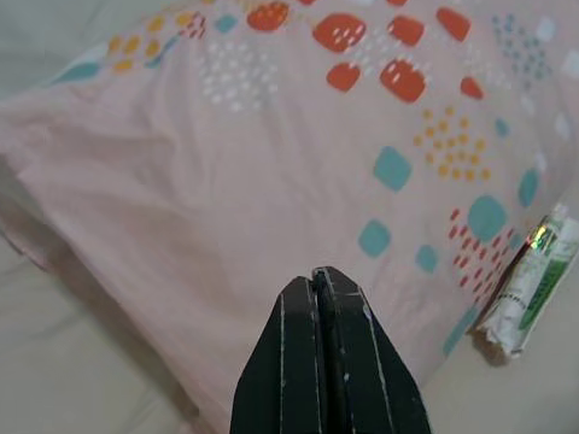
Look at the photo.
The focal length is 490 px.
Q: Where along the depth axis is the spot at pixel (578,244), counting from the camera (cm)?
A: 40
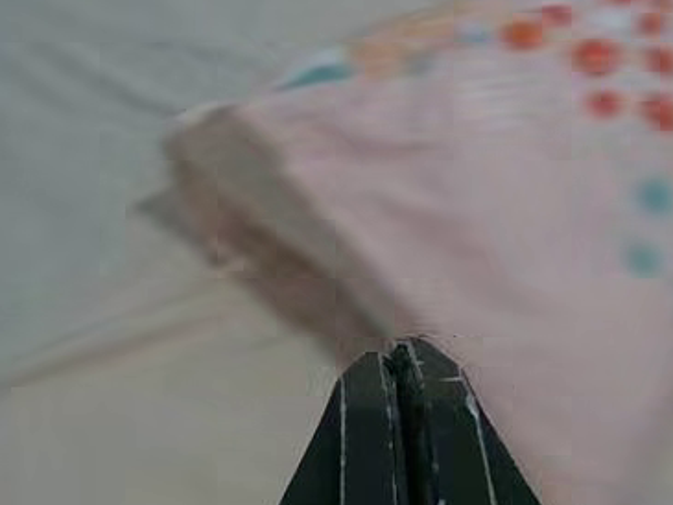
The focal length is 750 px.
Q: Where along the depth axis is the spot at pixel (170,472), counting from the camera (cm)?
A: 48
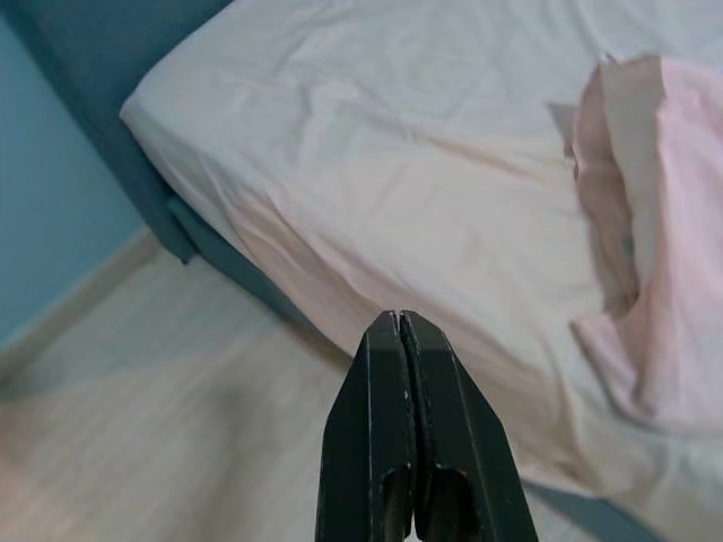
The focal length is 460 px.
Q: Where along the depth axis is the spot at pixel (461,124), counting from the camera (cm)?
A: 53
